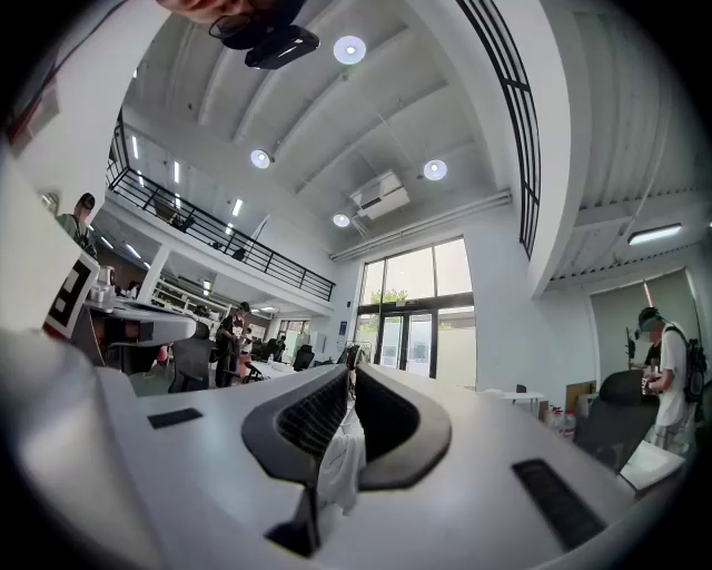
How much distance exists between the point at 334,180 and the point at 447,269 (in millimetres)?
4528

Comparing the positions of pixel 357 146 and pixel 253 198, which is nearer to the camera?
pixel 357 146

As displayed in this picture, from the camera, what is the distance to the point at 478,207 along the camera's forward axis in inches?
139.90

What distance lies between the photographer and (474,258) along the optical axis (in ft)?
11.951

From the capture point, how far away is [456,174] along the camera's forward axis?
388.1 centimetres

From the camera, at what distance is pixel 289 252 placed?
5789 mm

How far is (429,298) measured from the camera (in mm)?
4298

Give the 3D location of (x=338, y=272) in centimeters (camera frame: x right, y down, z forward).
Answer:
(-72.1, -45.0, 698.7)

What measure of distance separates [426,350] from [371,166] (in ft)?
17.651

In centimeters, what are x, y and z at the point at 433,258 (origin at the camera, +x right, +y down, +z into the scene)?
(227.9, -70.9, 465.2)

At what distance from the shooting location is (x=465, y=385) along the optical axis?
2980mm

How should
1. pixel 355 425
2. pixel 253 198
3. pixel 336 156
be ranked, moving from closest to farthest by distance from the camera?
1. pixel 355 425
2. pixel 336 156
3. pixel 253 198

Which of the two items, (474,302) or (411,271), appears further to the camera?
(411,271)

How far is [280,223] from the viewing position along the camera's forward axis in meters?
5.755

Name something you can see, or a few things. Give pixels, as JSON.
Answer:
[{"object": "railed balcony", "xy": [211, 228]}, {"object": "person", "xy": [668, 366]}, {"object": "clothing", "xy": [340, 461]}]

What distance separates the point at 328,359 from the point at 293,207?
18.987 ft

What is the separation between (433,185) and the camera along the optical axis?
442.8 cm

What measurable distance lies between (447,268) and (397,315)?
6.393ft
